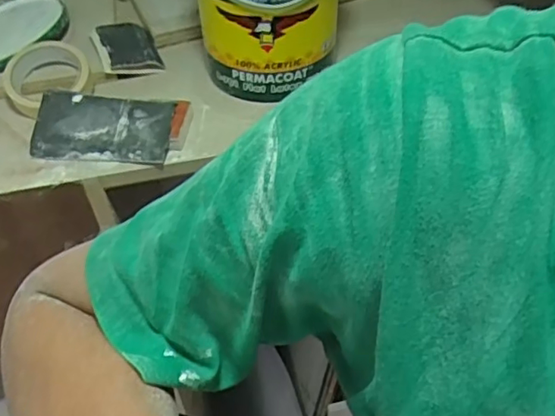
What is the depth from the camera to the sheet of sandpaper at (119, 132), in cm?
62.2
